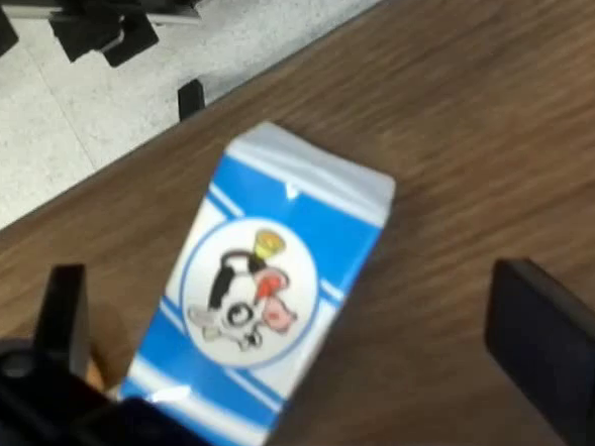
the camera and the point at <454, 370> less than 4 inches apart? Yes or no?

no

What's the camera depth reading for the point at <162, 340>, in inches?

8.8 inches

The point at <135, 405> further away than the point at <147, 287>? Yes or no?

no

